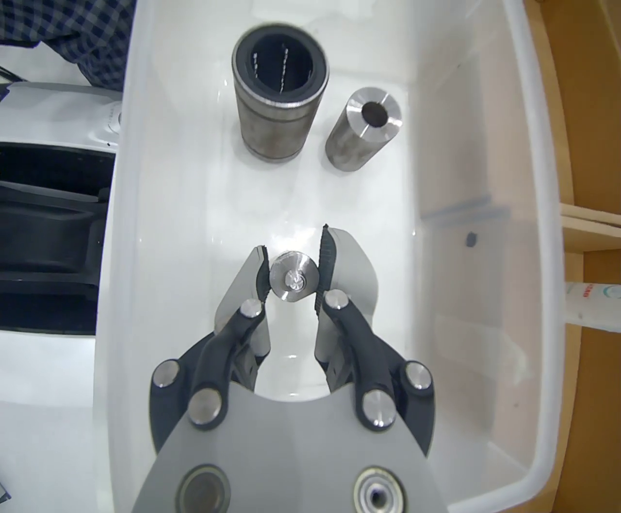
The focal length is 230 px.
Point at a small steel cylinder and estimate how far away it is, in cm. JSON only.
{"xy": [369, 122], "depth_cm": 15.1}
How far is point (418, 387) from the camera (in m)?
0.065
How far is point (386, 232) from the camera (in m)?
0.198
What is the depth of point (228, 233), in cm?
17.8
